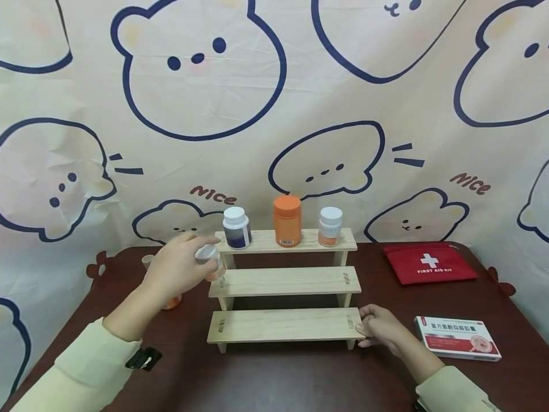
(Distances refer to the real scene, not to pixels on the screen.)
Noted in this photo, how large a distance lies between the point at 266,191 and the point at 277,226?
0.459 ft

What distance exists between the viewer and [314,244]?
55.1 cm

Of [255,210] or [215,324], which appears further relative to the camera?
[255,210]

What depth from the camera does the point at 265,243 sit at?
0.565m

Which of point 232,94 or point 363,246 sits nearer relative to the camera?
point 232,94

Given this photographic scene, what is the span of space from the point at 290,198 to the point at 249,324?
279mm

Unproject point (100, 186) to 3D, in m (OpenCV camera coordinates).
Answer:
(-0.398, -0.049, 0.640)

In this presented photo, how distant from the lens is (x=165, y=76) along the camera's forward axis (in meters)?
0.468

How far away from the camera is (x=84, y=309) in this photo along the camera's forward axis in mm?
650

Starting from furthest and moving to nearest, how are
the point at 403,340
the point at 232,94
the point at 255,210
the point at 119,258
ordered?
1. the point at 119,258
2. the point at 255,210
3. the point at 232,94
4. the point at 403,340

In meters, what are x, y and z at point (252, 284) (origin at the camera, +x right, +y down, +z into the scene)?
(-0.042, 0.168, 0.529)

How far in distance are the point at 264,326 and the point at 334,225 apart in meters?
0.252

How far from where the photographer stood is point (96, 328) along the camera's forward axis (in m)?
0.325

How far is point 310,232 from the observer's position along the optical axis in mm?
593

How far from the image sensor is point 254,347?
535 millimetres

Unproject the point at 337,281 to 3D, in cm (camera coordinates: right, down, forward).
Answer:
(12.5, 16.6, 53.5)

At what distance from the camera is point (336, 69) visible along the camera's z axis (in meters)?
0.457

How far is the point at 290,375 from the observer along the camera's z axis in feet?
1.627

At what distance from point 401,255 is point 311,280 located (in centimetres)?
30.9

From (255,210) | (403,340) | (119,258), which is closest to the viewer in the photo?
(403,340)

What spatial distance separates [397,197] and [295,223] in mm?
308

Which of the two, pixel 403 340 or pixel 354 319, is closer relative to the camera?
pixel 403 340

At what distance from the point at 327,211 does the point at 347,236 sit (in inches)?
3.91
